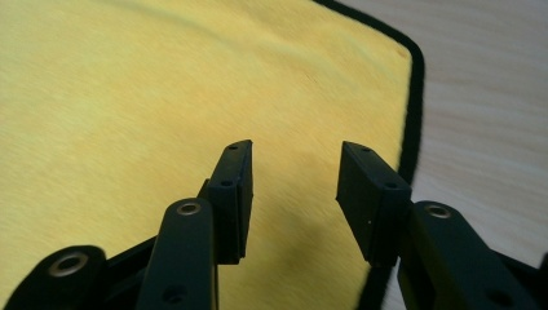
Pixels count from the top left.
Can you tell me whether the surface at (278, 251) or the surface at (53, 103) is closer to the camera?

The surface at (278, 251).

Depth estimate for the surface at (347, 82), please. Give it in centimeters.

About 18.5 cm.

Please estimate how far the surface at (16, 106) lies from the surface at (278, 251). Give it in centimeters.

About 17.6 cm.

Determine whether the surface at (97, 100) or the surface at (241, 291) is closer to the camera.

The surface at (241, 291).

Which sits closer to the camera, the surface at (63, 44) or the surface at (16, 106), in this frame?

The surface at (16, 106).

